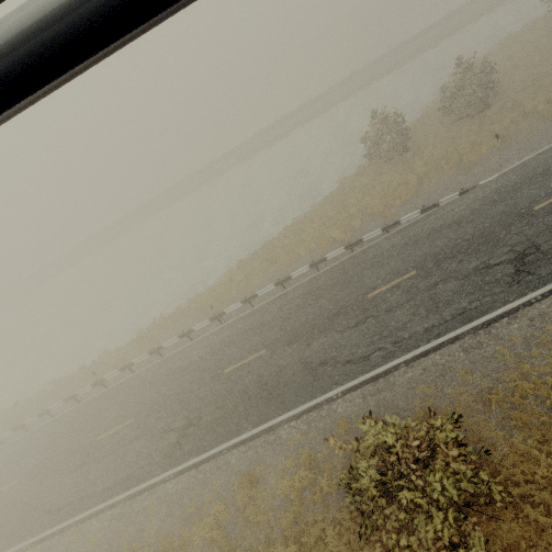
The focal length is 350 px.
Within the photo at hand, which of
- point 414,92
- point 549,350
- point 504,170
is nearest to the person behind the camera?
point 549,350

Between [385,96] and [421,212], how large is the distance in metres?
23.0

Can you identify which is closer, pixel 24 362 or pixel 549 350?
pixel 549 350

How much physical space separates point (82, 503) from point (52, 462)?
438 centimetres

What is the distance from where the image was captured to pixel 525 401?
8786 millimetres

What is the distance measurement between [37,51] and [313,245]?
19953mm

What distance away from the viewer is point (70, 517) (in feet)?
47.9

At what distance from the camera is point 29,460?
19200mm

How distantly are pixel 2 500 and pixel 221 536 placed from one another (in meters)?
14.0

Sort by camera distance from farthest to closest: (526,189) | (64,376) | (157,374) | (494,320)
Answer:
(64,376)
(157,374)
(526,189)
(494,320)

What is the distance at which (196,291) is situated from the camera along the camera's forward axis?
25.0 m

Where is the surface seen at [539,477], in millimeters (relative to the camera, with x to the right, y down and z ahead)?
(6285, 4814, 7511)

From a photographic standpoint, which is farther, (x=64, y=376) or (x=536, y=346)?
(x=64, y=376)

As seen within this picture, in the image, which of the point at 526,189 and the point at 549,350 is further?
the point at 526,189

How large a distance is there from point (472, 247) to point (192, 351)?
14.3 metres

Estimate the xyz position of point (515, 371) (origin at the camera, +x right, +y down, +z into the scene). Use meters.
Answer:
(7.11, 2.84, 9.67)

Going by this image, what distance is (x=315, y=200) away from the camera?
2585cm

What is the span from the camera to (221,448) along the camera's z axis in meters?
13.1

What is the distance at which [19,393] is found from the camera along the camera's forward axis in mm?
28443
